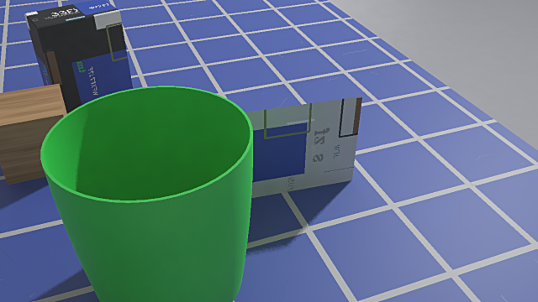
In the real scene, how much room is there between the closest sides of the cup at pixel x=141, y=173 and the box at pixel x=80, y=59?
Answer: 14 centimetres
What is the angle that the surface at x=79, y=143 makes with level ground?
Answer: 88 degrees
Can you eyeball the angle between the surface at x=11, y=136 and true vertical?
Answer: 0 degrees
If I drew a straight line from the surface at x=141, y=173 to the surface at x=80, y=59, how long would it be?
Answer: 15 centimetres
